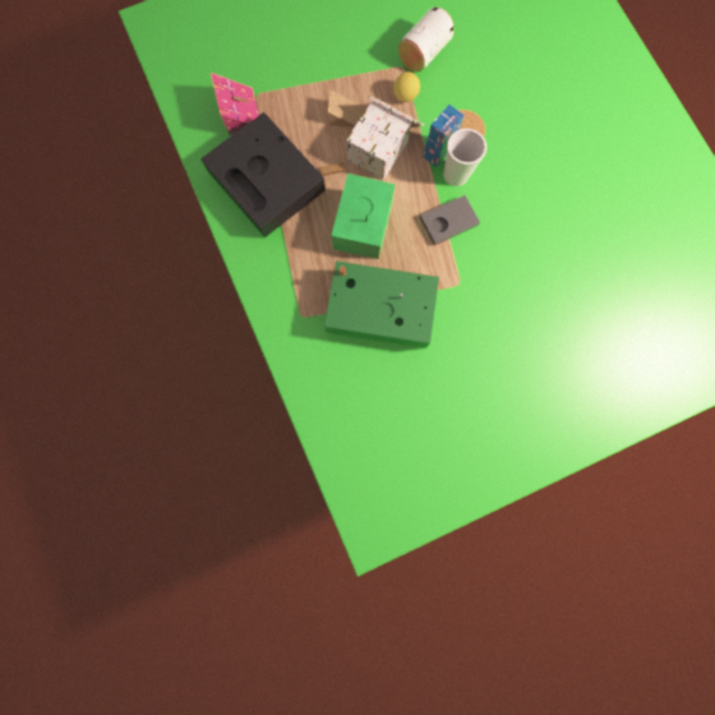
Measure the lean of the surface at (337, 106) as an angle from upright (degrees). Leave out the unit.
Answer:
60
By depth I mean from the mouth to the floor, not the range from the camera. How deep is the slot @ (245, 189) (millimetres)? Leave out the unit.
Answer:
20
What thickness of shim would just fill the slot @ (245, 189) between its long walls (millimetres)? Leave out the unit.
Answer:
37
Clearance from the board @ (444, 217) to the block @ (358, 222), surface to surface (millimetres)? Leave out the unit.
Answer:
64
